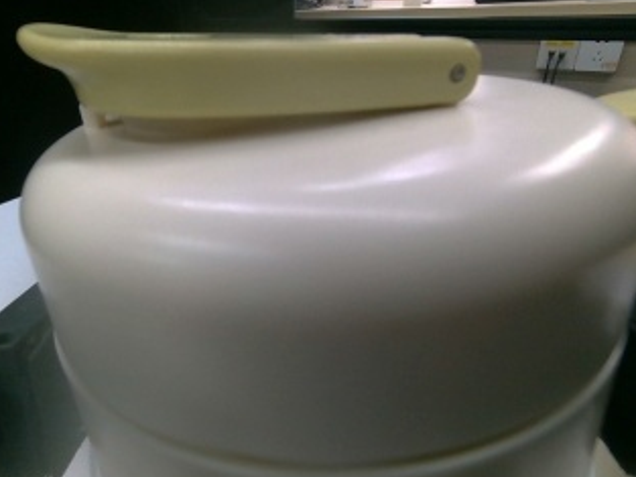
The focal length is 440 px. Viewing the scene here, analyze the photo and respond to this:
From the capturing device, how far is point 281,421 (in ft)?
0.147

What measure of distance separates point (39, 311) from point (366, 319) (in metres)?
0.052

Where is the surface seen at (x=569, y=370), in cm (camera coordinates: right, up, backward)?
(2.9, -1.5, -5.4)

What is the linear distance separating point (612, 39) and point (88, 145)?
1.328 meters

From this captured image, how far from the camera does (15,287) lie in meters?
0.265

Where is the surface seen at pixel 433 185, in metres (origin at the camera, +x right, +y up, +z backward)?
(0.011, 0.005, -0.045)

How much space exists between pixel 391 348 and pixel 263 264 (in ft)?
0.047

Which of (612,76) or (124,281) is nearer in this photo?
(124,281)

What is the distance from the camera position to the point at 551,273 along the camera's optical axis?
0.149 ft

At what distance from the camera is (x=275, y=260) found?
4.0cm

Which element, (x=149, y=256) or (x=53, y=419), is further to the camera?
(x=53, y=419)

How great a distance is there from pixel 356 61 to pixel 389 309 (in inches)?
1.19

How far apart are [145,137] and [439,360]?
4.3 cm

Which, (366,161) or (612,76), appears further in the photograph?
(612,76)

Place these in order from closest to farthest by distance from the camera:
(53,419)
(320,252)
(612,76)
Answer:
(320,252), (53,419), (612,76)

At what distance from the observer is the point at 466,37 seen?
1.217m

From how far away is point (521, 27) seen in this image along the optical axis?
114.9cm

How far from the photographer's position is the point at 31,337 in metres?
0.060

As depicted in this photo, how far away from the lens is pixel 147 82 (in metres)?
0.048

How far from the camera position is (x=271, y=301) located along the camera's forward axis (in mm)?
40

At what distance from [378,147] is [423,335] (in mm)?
21

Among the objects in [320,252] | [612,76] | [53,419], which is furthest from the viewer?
[612,76]

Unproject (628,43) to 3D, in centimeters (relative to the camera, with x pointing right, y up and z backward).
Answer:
(73.7, 46.6, -111.9)
